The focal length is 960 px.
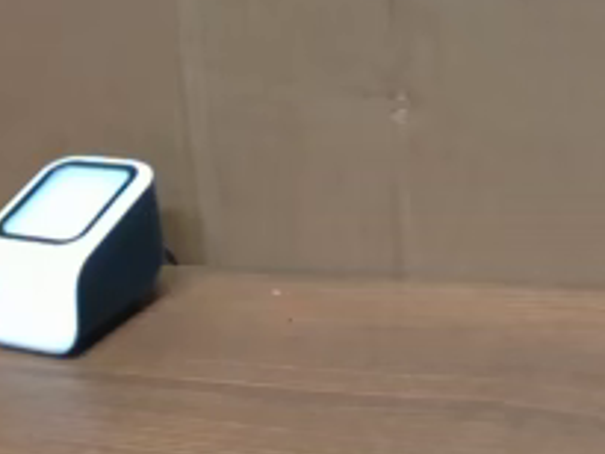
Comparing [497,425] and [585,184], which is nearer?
[497,425]

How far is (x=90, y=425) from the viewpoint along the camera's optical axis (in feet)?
1.634

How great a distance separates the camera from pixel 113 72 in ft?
2.234

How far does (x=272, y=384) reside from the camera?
1.723 feet

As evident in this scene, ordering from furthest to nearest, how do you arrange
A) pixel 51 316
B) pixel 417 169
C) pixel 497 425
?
pixel 417 169
pixel 51 316
pixel 497 425

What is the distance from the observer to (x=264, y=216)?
67.5 centimetres

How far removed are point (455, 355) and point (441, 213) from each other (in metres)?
0.123

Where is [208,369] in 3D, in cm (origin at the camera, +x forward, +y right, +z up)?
(54.6, -5.4, -8.3)

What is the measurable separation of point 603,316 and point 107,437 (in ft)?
0.978

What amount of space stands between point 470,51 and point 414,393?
0.218 meters

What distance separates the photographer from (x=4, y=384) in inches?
21.64

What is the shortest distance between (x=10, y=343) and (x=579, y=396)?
0.338m

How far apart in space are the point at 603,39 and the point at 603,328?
168 millimetres

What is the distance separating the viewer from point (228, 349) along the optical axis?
569mm

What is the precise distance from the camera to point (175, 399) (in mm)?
515

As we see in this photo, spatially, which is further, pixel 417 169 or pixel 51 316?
pixel 417 169

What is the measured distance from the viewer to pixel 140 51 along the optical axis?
66.8 centimetres

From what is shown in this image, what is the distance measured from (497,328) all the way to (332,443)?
0.154 meters

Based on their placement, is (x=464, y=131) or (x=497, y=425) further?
(x=464, y=131)

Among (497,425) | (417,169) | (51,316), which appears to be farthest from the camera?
(417,169)

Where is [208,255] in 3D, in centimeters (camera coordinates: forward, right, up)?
(70.2, -6.9, -2.2)

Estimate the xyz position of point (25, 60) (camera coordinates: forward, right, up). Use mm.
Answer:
(706, -200, 118)

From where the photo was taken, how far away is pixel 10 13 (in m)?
0.699
